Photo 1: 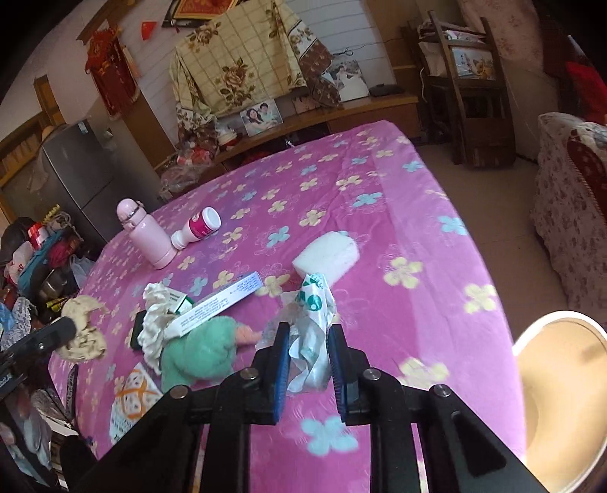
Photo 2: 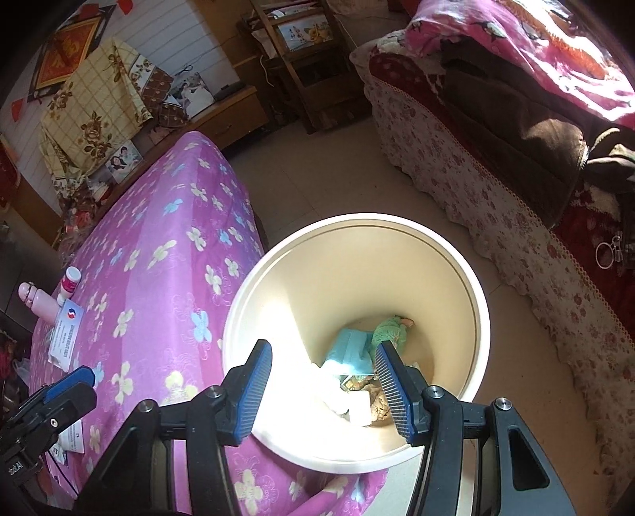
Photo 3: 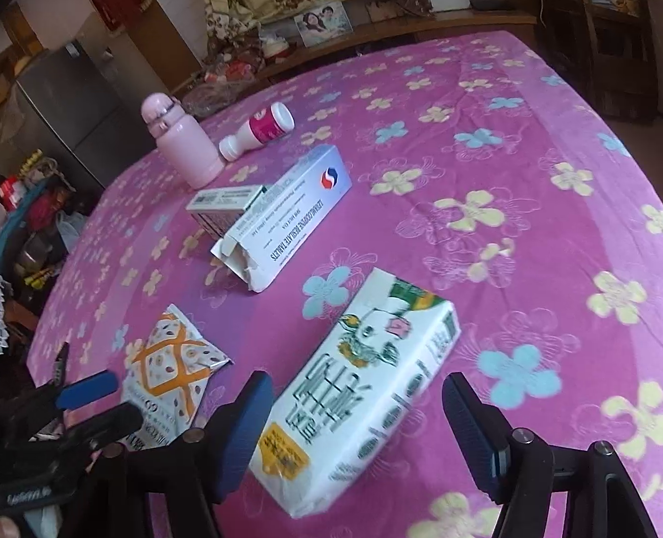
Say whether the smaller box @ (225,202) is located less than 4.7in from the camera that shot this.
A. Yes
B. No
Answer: B.
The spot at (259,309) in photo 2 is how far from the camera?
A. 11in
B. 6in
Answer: A.
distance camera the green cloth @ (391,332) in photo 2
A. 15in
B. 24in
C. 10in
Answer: A.
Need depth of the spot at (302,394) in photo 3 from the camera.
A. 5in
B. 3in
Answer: A.
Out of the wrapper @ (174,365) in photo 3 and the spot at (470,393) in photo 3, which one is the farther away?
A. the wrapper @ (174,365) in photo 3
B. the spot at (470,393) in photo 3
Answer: A.
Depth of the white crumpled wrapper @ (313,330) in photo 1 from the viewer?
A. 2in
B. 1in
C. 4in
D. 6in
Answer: C.
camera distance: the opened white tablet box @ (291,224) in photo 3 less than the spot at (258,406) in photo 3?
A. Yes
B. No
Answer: B.
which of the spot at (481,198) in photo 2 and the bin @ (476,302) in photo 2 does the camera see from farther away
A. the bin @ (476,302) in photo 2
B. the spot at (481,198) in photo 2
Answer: B.
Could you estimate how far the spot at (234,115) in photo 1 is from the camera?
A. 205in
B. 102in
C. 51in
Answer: C.
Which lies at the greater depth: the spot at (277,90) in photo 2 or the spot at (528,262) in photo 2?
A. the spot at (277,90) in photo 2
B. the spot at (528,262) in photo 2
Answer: A.
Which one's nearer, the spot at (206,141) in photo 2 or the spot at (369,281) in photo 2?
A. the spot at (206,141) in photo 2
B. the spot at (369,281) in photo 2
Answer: B.
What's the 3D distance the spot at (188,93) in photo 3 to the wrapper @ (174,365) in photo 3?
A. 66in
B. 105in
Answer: A.
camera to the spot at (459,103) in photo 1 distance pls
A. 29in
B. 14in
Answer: A.
